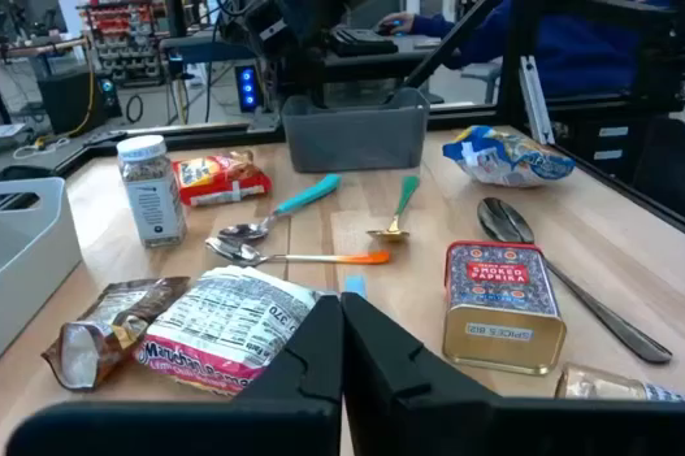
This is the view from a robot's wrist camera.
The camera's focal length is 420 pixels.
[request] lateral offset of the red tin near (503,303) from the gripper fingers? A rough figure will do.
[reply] 11 cm to the right or so.
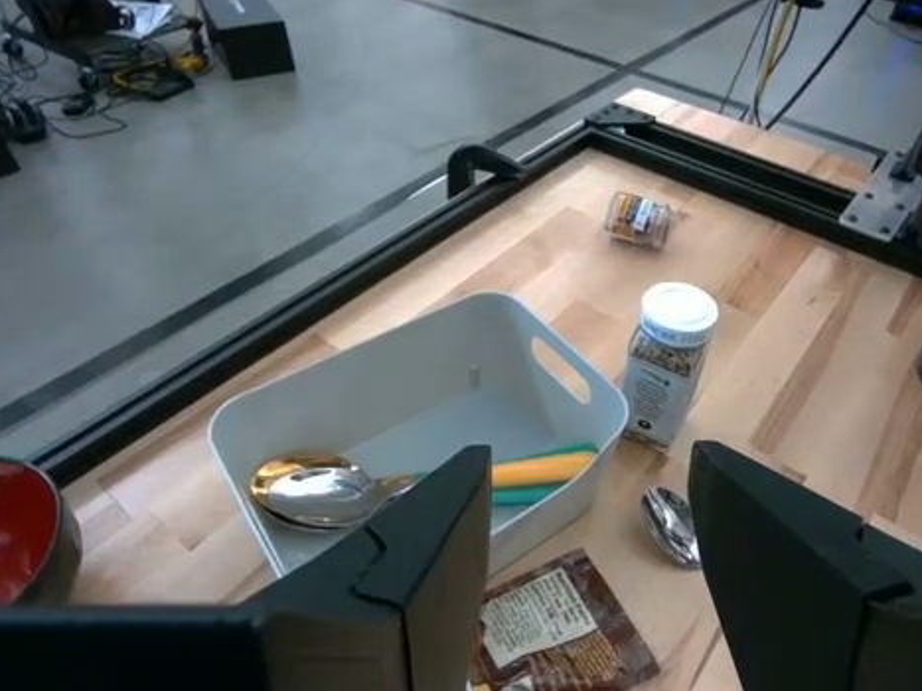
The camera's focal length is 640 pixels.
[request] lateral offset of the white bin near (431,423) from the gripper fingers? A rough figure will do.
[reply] 8 cm to the left or so.
